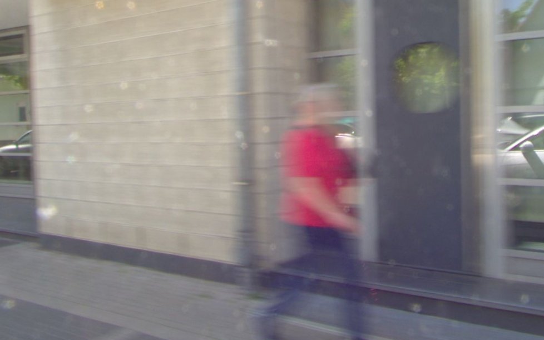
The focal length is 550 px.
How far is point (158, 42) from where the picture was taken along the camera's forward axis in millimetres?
5242

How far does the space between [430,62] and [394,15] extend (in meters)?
0.49

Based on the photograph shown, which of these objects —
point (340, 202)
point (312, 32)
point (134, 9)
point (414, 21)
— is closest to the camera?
point (340, 202)

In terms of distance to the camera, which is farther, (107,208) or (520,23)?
(107,208)

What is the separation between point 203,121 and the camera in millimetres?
4979

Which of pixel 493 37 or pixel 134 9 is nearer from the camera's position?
pixel 493 37

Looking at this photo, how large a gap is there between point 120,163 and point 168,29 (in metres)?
1.45

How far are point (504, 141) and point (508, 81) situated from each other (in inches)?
17.3

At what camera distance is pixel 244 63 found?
14.5ft

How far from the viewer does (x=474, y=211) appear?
4.08 meters

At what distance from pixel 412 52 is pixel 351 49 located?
1.74 feet

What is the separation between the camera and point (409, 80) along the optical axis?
15.2ft

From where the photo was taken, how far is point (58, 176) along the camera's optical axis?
253 inches

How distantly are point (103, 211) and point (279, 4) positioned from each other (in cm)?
288

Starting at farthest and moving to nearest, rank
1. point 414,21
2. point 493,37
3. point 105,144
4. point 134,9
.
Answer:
point 105,144
point 134,9
point 414,21
point 493,37

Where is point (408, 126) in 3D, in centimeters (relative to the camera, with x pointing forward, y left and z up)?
(439, -112, 35)

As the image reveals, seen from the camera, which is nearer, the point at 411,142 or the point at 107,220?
the point at 411,142

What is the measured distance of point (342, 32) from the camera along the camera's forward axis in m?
4.99

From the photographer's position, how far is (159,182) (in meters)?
5.38

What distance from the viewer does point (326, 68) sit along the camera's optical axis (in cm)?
518

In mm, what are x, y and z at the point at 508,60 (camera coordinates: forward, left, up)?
(3971, -1798, 794)

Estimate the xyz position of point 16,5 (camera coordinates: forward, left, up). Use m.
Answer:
(8.01, 3.62, 2.26)

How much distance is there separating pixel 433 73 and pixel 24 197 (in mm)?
7794
